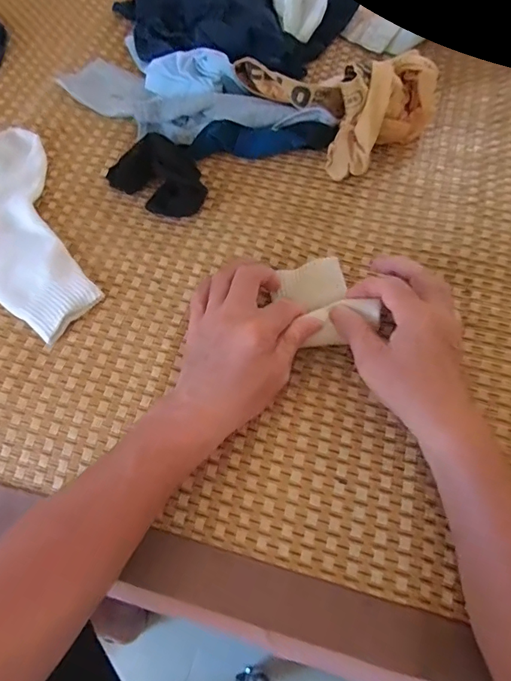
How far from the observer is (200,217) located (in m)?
0.48

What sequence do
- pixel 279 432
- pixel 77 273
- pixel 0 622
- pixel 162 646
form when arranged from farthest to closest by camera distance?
pixel 162 646 > pixel 77 273 > pixel 279 432 > pixel 0 622

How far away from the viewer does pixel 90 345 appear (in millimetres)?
426

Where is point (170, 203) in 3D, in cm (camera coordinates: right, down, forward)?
(-9.4, -15.1, 48.4)

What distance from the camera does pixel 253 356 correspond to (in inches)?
13.96

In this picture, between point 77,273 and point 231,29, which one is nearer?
point 77,273

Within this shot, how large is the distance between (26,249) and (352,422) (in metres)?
0.37

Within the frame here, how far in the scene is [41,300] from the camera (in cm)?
42.8

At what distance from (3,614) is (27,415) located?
17.8 centimetres

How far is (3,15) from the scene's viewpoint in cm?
62.6

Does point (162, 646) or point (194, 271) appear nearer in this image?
point (194, 271)

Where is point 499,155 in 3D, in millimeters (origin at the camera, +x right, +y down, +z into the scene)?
(286, -217, 513)

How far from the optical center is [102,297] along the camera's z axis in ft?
1.45

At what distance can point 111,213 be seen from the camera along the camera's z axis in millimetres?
488

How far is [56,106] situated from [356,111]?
1.213 feet

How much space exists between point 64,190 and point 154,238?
127 mm

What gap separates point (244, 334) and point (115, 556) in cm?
18.7

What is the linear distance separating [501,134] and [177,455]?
52.3 cm

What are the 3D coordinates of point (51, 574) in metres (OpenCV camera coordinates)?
(-0.132, 0.151, 0.284)

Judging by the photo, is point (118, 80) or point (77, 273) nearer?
point (77, 273)

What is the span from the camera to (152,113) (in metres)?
0.49

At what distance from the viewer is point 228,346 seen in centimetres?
35.6

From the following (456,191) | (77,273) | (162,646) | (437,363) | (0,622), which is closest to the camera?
(0,622)
